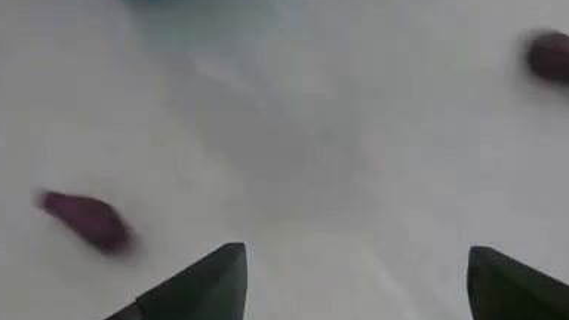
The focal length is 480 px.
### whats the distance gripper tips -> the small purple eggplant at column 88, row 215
19.0 cm

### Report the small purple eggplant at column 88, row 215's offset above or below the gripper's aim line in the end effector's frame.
5.0 cm down

